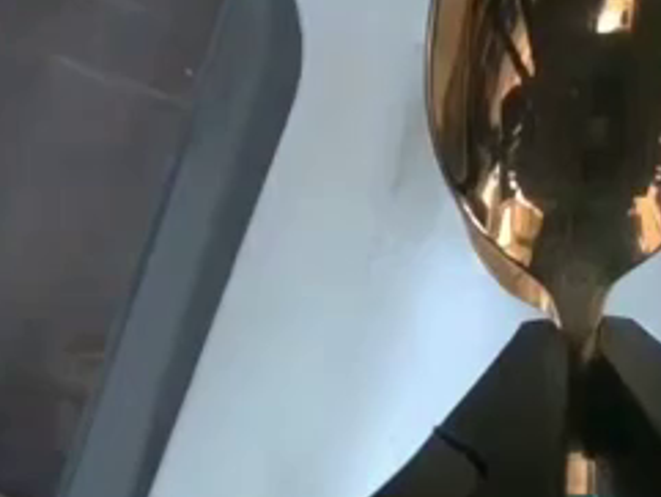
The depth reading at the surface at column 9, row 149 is 25.3 centimeters.
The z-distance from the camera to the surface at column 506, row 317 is 19.7 centimeters.
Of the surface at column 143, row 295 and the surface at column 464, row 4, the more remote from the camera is the surface at column 143, row 295.
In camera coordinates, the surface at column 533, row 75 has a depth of 9.4 centimeters.
